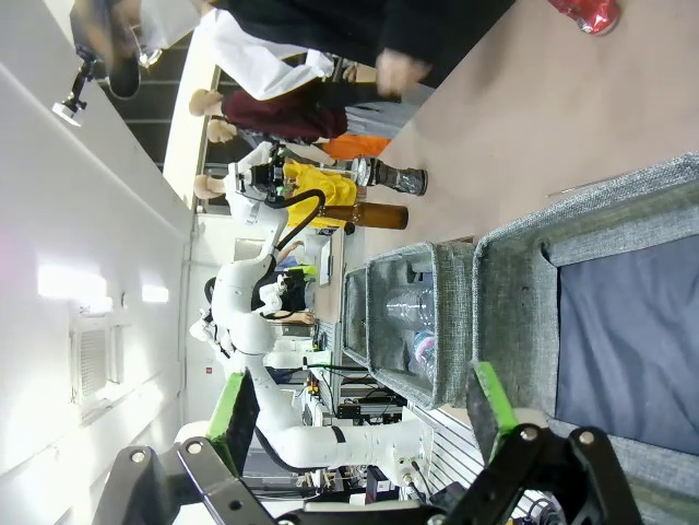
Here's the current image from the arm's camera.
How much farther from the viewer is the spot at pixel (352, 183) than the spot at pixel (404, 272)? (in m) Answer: by 2.11 m
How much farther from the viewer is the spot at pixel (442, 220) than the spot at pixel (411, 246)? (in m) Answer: by 0.14 m
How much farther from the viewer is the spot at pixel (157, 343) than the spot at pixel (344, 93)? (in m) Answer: by 2.32 m
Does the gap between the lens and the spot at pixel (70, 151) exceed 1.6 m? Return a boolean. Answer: True
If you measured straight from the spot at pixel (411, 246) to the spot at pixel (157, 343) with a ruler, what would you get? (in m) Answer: 4.49 m or so.
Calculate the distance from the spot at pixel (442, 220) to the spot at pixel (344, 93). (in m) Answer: Looks like 1.51 m.
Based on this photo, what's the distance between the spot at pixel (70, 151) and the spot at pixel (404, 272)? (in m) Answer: 2.54 m
